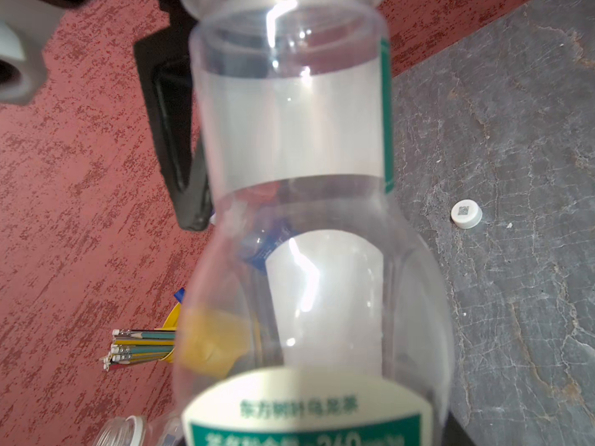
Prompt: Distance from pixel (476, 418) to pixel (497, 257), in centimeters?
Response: 13.3 centimeters

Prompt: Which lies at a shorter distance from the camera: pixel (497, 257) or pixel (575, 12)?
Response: pixel (497, 257)

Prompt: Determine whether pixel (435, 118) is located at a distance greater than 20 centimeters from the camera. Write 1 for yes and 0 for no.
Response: 1

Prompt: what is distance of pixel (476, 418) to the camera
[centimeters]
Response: 21.9 centimeters

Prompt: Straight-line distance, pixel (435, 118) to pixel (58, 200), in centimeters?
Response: 62.6 centimeters

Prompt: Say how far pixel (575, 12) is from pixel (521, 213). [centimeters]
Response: 29.2 centimeters

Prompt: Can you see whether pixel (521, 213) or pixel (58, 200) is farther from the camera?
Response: pixel (58, 200)

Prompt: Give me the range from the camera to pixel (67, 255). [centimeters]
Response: 50.4 centimeters

